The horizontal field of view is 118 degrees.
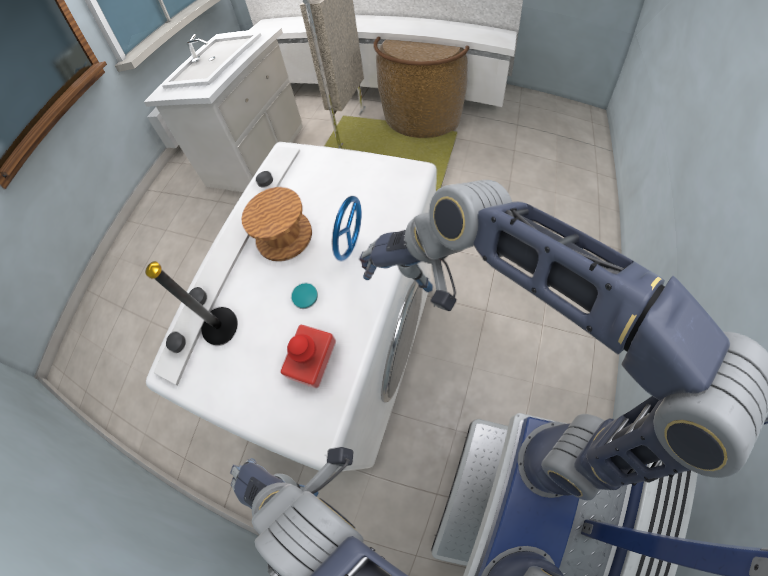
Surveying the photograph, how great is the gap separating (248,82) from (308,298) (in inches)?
61.51

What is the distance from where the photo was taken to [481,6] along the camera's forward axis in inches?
72.93

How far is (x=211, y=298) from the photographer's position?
0.961 m

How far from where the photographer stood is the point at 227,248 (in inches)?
40.66

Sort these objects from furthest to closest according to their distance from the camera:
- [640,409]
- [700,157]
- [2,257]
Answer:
[2,257]
[700,157]
[640,409]

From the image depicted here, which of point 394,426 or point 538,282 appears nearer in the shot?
point 538,282

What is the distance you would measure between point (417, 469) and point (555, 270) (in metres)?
1.433

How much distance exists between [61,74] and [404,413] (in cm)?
273.8

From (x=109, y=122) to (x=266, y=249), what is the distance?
208.3cm

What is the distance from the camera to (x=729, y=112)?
0.850 meters

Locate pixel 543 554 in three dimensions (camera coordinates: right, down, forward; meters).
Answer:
(0.321, 0.536, 0.570)

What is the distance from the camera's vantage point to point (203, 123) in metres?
1.751

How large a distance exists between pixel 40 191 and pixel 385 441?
247.1cm

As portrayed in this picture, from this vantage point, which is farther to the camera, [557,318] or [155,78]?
[155,78]

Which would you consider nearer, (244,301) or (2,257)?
(244,301)

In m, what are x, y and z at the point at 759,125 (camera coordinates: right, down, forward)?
(1.213, -0.525, 0.681)

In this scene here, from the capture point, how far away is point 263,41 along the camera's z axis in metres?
1.756

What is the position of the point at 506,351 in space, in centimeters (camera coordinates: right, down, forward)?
(58.3, 30.2, 169.7)

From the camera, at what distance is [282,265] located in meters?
1.003

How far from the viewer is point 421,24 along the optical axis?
2.011 metres

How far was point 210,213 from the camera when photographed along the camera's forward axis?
88.52 inches

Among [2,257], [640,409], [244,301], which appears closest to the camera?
[640,409]

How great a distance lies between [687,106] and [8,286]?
378.3cm
